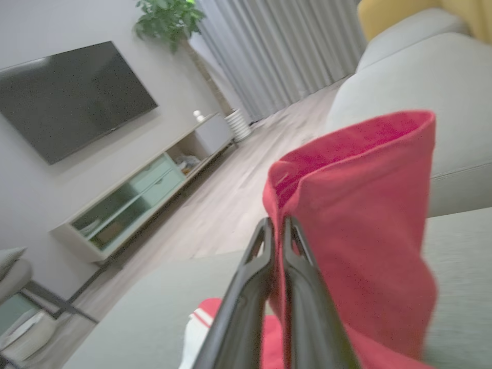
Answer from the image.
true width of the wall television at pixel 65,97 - 29 inches
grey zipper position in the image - grey zipper not visible
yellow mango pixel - yellow mango not visible
